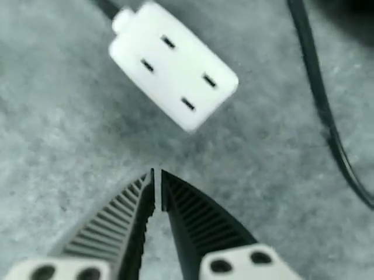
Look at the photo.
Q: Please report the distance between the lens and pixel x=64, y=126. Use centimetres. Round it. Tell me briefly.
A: From the viewpoint of this photo, pixel x=64, y=126 is 13 centimeters away.
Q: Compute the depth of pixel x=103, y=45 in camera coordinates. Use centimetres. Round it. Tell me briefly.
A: The depth of pixel x=103, y=45 is 12 centimeters.
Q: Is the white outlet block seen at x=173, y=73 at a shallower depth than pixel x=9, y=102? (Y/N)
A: Y
